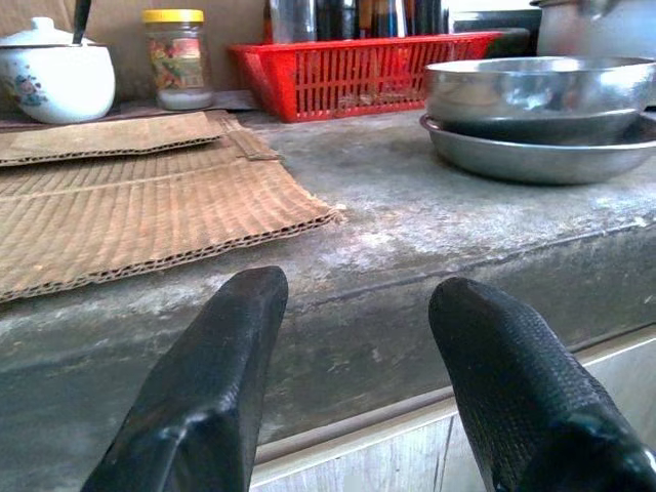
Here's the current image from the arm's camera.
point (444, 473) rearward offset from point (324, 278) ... 7.5 centimeters
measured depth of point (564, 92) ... 23.3 centimeters
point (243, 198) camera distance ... 24.1 centimeters
